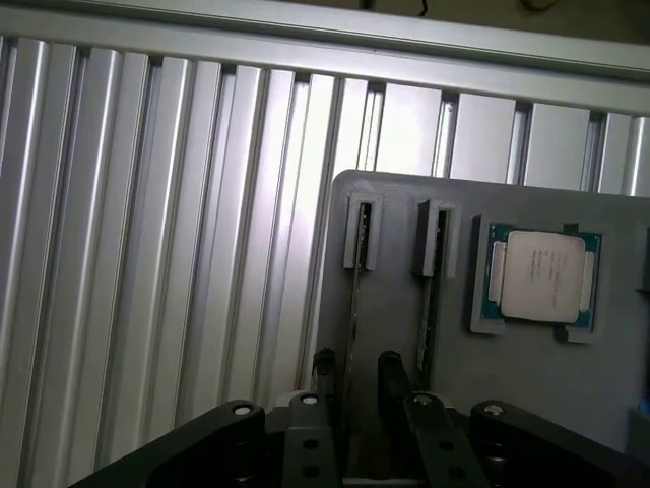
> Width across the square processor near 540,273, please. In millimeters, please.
Approx. 52 mm.
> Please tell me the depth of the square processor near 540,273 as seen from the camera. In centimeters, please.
Approx. 18.8 cm.
